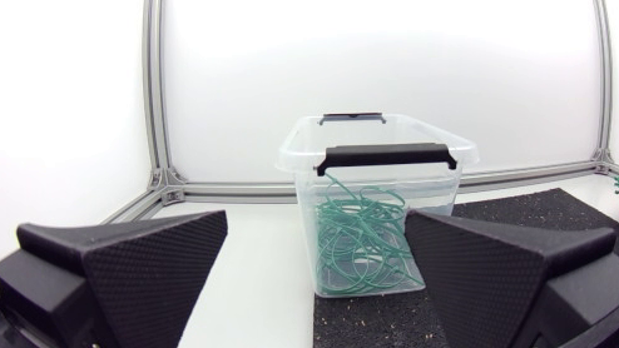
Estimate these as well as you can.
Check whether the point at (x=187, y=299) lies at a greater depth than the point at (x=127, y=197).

no

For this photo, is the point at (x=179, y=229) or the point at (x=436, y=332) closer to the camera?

the point at (x=179, y=229)

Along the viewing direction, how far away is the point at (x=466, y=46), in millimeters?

542 mm

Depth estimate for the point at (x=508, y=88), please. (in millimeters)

565 mm

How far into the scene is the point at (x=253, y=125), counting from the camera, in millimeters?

617 mm

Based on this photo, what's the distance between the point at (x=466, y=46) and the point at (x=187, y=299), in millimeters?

700 mm

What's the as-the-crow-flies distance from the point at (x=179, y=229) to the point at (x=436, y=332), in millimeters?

271 mm

